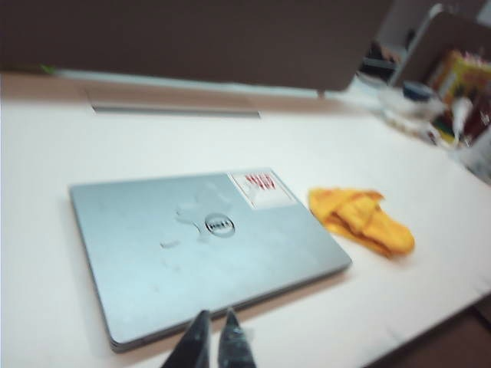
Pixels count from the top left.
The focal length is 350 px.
Hey, how wide's the dark oval logo located at (219, 224), in centimetres?
Answer:
3.9
From this vantage point, how far off is the laptop located at (178, 247), in centimetres?
Answer:
41.4
When you look at this photo, can you tell me which of the two, the sticker located at (259, 187) or the dark oval logo located at (219, 224), is positioned farther away from the camera that took it?
Answer:
sticker
